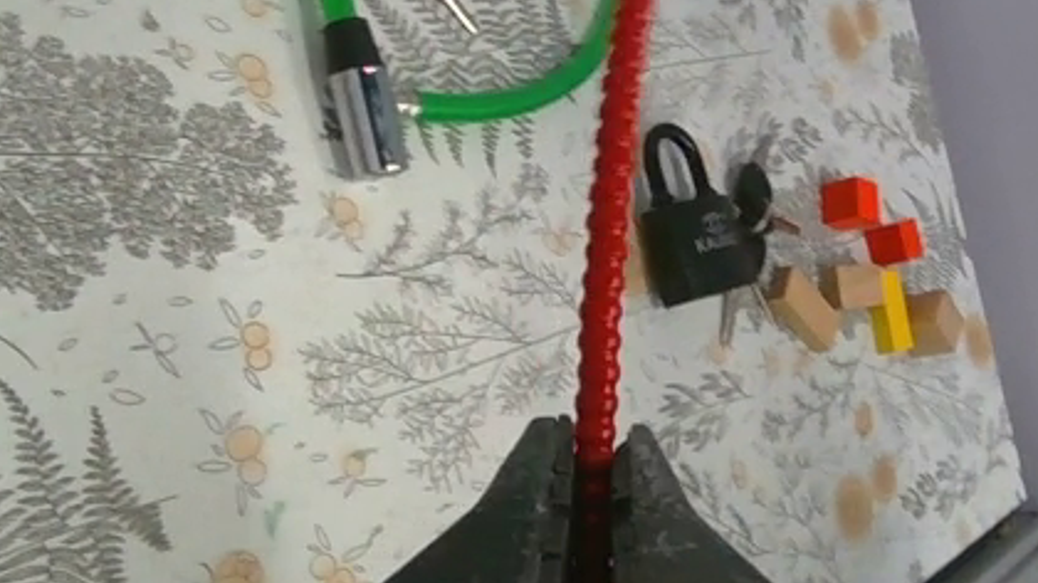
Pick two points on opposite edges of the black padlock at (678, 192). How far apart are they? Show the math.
Actual size ≈ 8.7 cm
Opposite edges: (658, 124), (710, 294)
Size in pixels = √((710 - 658)² + (294 - 124)²) = 178 px
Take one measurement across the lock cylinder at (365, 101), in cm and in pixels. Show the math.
Actual size ≈ 5.7 cm
Opposite edges: (365, 20), (365, 176)
Size in pixels = 176 - 20 = 156 px
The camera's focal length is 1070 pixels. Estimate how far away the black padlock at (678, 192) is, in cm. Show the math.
Depth = focal length · actual size / size in pixels = 1070 · 8.7 / 178 = 52.3 cm
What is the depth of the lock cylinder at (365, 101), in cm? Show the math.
Depth = focal length · actual size / size in pixels = 1070 · 5.7 / 156 = 39.1 cm
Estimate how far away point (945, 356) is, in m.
0.72
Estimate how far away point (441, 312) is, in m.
0.42
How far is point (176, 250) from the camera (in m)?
0.34
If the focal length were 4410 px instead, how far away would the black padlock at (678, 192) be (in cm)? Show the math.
Depth = focal length · actual size / size in pixels = 4410 · 8.7 / 178 = 215.5 cm
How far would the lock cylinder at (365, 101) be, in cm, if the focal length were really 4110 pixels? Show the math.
Depth = focal length · actual size / size in pixels = 4110 · 5.7 / 156 = 150.2 cm
